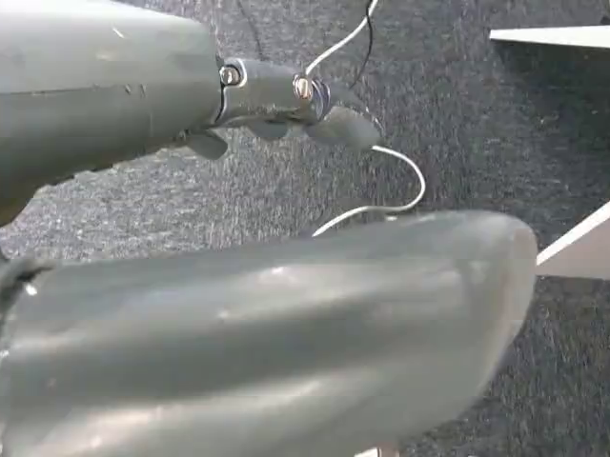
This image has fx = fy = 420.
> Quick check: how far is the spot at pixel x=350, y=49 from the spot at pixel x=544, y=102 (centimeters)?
About 39.4 centimeters.
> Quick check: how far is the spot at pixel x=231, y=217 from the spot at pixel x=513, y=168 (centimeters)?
About 52.5 centimeters.
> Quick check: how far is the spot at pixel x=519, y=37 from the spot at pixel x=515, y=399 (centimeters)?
About 64.8 centimeters.
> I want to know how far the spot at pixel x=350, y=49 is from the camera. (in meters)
About 0.858 meters.
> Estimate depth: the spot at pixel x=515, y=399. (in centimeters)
About 65.8 centimeters.
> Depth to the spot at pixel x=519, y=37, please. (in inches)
About 31.8 inches.
